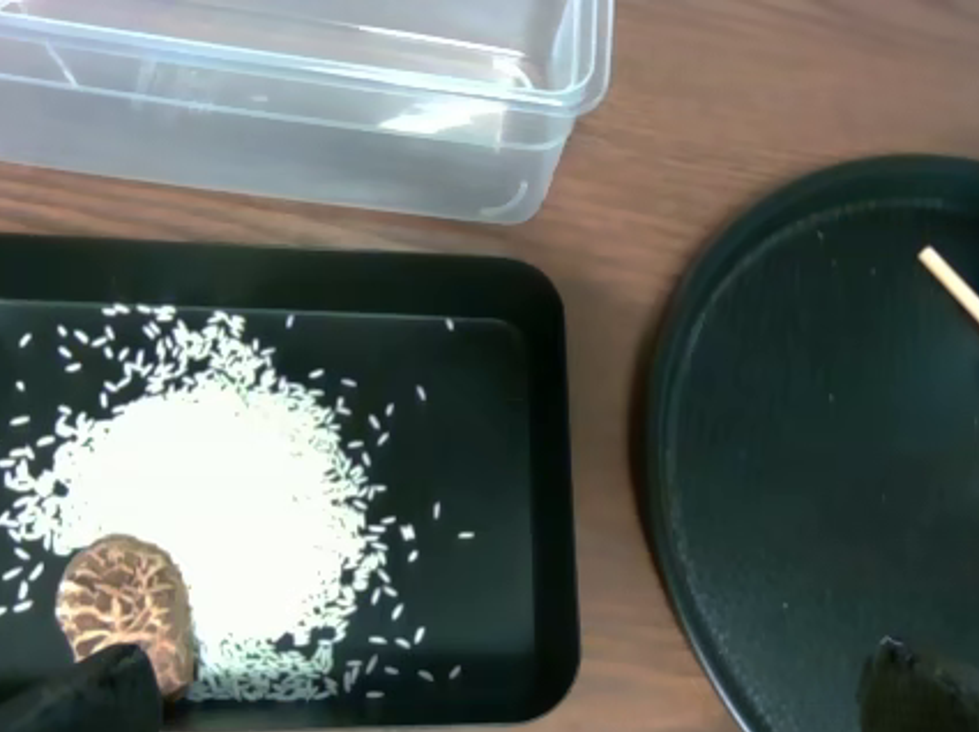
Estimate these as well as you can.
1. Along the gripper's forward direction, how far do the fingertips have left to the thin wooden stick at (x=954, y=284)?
12.2 inches
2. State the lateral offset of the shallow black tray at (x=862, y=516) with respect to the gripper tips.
6.4 inches right
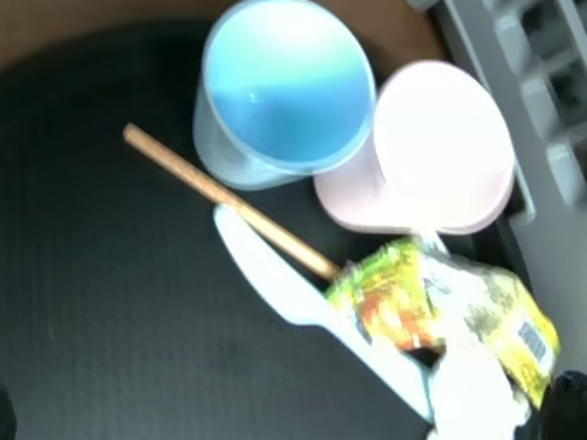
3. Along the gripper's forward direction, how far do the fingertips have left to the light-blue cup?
8.1 inches
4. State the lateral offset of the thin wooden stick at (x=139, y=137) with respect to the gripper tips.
2.8 inches left
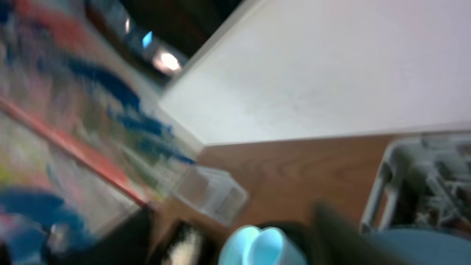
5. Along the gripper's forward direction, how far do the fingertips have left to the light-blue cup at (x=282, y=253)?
7.3 inches
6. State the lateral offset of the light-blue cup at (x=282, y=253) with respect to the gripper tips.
2.9 inches right
